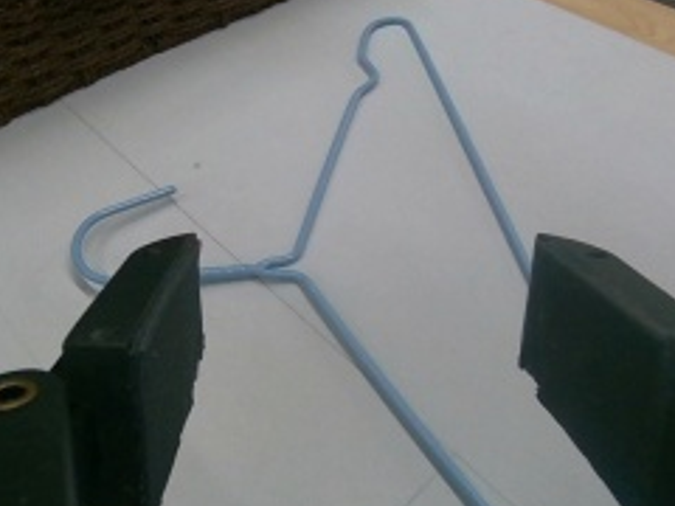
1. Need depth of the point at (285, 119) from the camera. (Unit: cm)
approx. 33.8 cm
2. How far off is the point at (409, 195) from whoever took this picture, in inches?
approx. 12.0 in
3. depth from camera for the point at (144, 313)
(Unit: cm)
approx. 7.7 cm
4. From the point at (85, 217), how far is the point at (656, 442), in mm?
approx. 268 mm
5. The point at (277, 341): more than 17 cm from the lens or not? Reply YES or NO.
YES
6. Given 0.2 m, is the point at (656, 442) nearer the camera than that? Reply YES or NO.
YES
